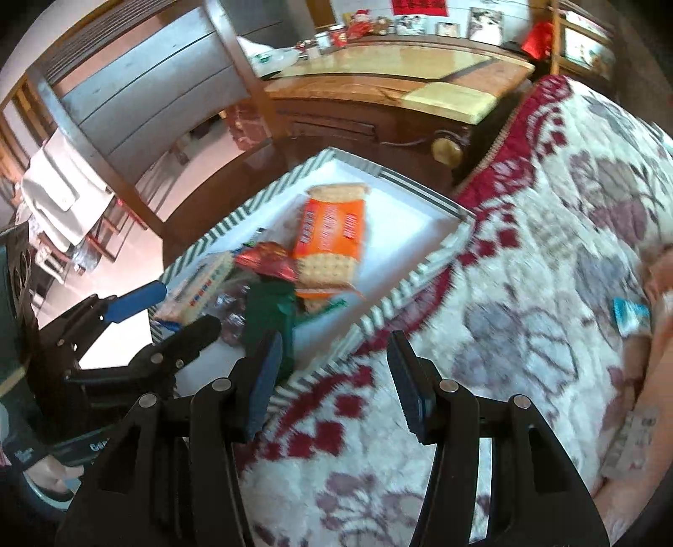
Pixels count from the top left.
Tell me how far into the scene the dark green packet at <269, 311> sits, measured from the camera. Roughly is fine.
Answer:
21 cm.
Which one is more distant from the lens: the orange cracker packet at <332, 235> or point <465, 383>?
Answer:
The orange cracker packet at <332, 235>.
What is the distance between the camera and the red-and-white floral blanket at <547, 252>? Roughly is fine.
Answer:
21 cm.
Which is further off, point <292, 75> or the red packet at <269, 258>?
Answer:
Point <292, 75>.
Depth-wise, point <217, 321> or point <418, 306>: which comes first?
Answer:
Point <217, 321>.
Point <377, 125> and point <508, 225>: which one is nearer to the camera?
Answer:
Point <508, 225>.
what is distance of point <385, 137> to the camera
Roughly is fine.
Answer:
61 cm.
